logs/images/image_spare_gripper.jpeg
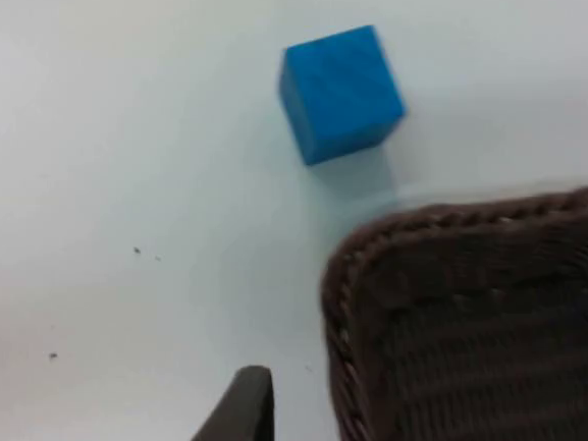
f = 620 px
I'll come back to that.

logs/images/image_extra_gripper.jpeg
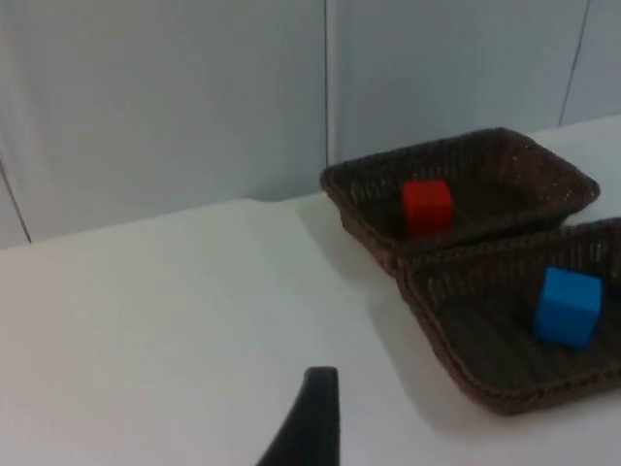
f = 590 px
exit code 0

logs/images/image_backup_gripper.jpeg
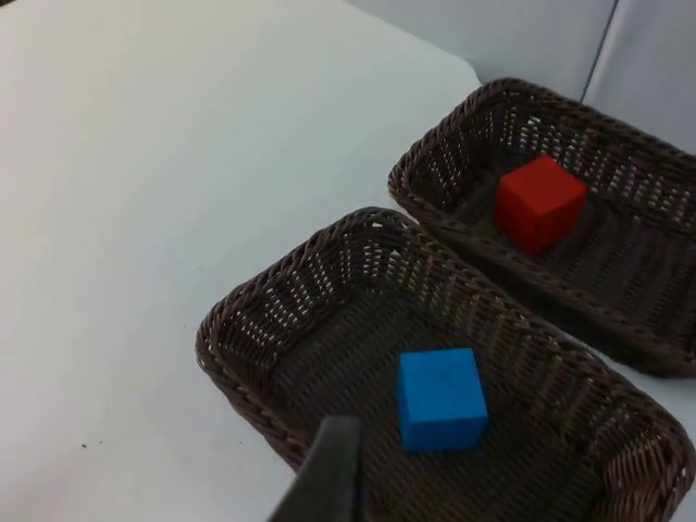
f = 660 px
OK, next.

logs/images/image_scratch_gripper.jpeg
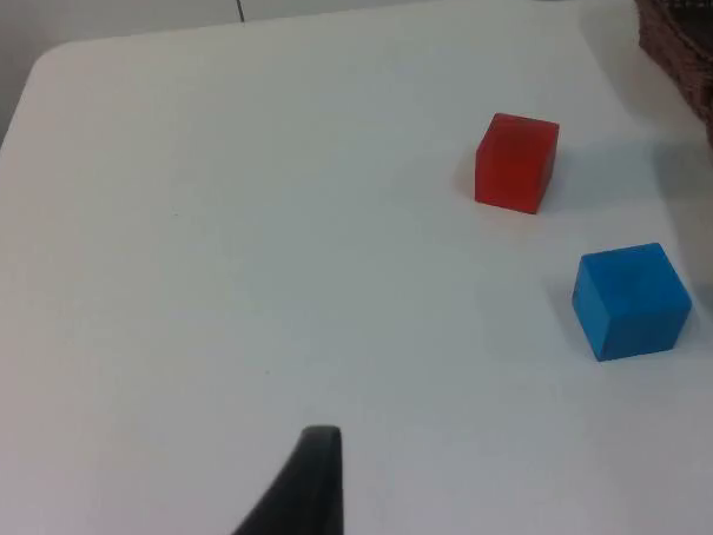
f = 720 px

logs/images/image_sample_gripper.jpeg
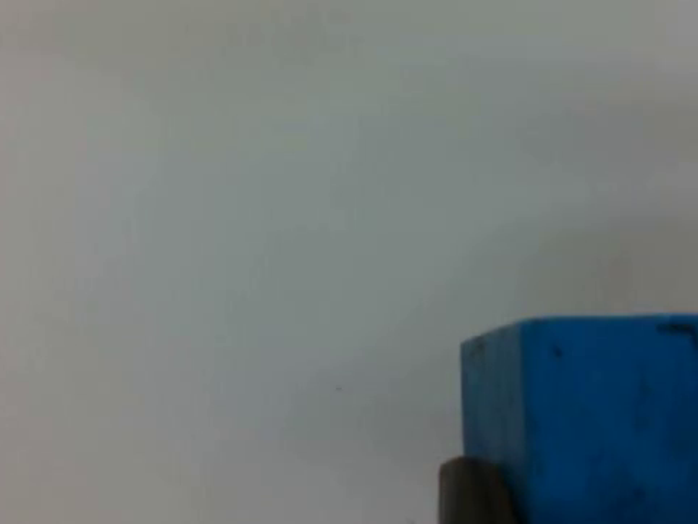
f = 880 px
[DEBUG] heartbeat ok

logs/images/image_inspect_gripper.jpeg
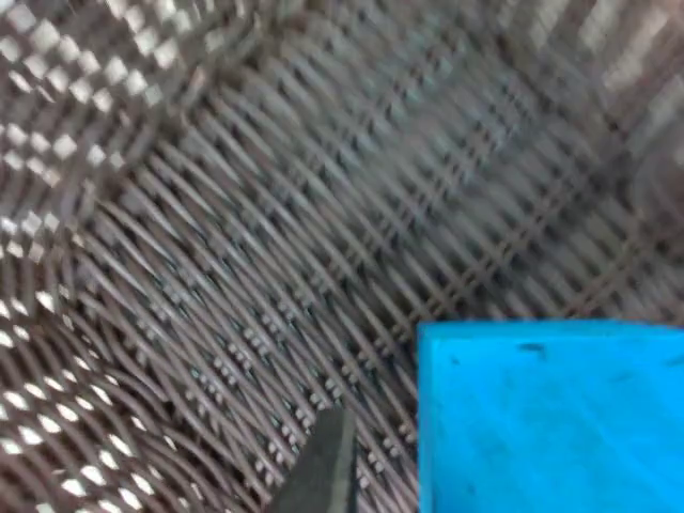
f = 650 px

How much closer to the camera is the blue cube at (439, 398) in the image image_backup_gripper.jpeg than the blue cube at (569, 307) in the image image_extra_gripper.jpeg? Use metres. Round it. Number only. 0.13
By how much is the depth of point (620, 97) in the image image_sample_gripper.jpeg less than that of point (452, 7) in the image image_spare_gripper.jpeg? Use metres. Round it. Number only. 0.12
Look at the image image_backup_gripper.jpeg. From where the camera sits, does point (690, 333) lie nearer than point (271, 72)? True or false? True
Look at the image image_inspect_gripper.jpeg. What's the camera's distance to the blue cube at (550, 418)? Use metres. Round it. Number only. 0.11
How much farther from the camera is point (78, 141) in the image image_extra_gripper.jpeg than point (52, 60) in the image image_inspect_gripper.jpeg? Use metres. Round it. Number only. 0.55
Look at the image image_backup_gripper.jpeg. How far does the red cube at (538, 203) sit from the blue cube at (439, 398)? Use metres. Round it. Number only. 0.19
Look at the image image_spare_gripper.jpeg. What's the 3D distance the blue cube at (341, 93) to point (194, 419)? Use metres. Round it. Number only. 0.18
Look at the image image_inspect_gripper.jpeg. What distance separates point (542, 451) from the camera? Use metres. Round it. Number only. 0.11
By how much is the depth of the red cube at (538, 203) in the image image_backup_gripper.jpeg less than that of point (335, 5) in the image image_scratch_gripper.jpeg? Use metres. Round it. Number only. 0.24
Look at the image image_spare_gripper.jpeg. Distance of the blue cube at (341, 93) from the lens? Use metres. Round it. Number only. 0.31
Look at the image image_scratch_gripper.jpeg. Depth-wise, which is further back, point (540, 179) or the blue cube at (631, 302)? point (540, 179)
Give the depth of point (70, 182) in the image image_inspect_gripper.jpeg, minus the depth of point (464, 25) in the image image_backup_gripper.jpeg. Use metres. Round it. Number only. -0.55
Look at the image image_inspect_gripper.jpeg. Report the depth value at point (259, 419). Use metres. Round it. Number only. 0.17
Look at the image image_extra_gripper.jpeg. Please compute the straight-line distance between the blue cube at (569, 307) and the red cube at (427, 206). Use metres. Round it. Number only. 0.19
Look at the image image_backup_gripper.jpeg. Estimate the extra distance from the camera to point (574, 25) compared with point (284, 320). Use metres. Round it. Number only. 0.13
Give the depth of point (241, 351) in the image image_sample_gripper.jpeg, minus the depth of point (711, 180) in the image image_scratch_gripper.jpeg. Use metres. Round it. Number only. -0.31
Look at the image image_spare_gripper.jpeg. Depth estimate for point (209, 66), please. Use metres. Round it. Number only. 0.35
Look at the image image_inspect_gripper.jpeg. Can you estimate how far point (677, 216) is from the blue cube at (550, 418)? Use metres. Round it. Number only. 0.07
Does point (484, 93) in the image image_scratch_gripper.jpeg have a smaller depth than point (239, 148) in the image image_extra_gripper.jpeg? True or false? True
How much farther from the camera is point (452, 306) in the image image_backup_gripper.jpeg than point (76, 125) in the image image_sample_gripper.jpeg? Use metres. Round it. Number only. 0.25
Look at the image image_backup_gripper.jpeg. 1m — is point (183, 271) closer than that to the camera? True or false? True
